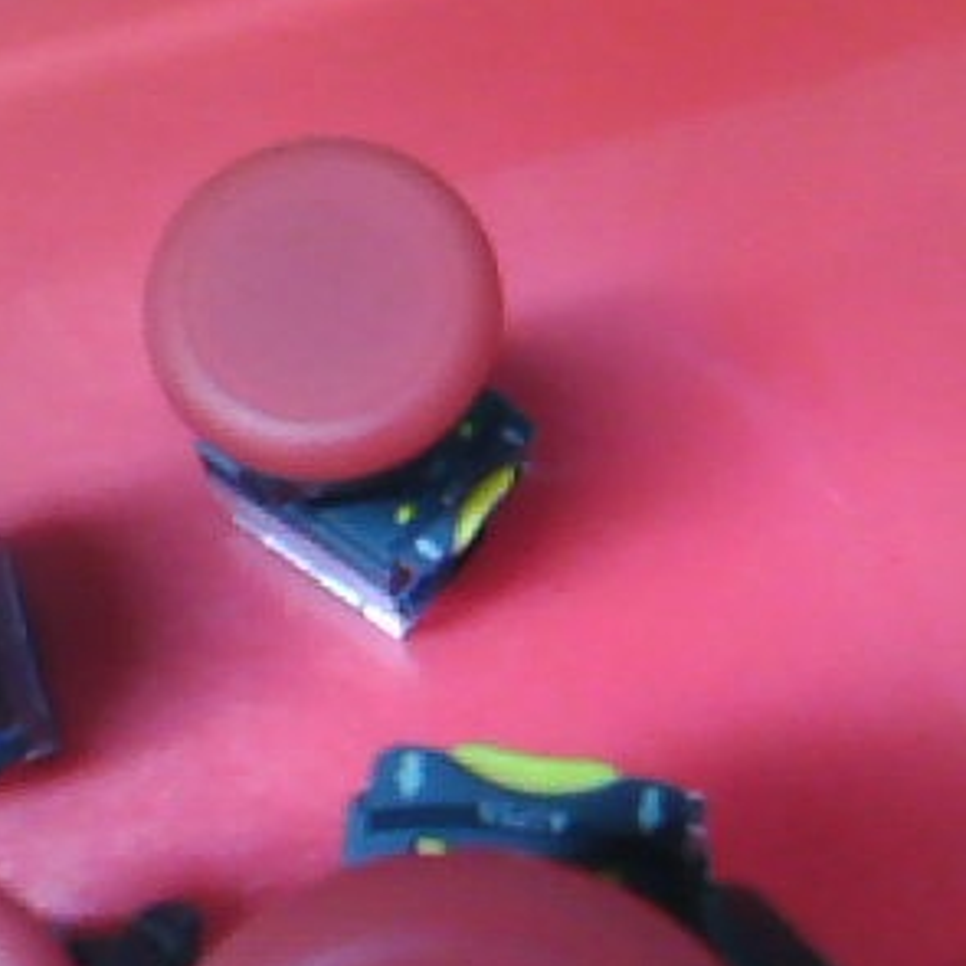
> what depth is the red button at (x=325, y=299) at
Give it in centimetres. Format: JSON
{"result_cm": 17}
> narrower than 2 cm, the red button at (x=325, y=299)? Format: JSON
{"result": false}
